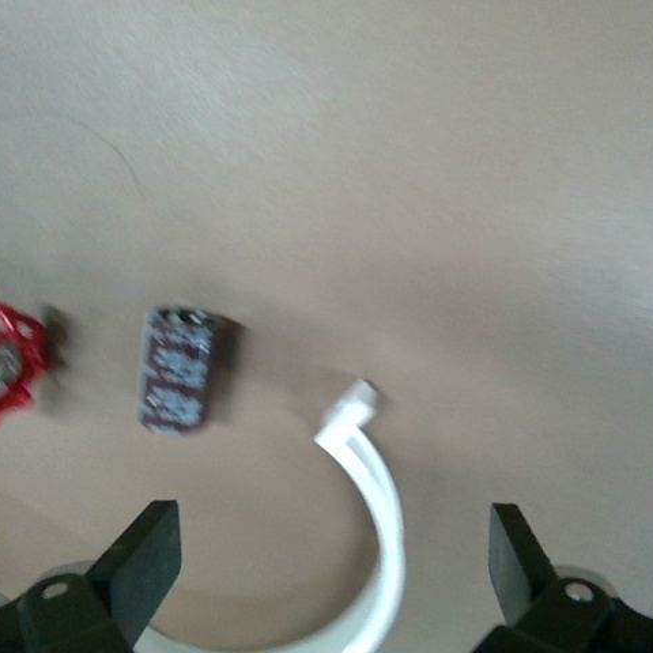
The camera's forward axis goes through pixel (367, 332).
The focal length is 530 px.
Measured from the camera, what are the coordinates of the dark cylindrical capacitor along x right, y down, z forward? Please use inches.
(-2.8, 0.6, 8.0)
